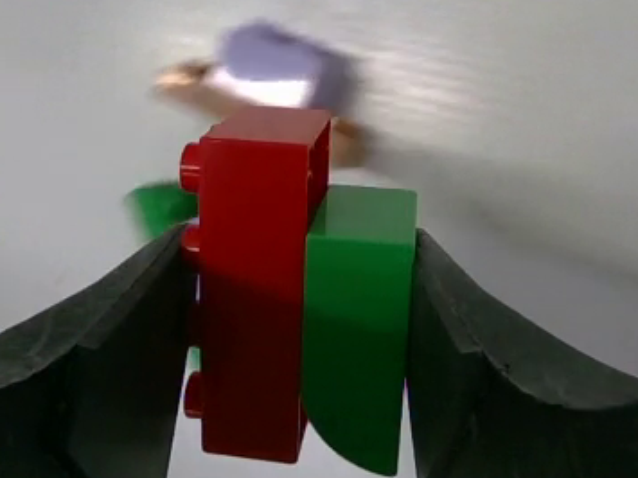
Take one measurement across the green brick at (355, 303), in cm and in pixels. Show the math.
Real span: about 5.1 cm
Endpoints: (343, 457), (365, 188)
Span in the image = sqrt((365 - 343)^2 + (457 - 188)^2) = 270 px
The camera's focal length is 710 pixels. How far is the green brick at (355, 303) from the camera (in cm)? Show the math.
Distance = focal length * real span / span in the image = 710 * 5.1 / 270 = 13.4 cm
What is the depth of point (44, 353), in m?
0.081
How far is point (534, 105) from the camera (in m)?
0.216
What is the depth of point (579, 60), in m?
0.213
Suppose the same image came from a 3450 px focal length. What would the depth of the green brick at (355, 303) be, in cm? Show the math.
Distance = focal length * real span / span in the image = 3450 * 5.1 / 270 = 65.2 cm
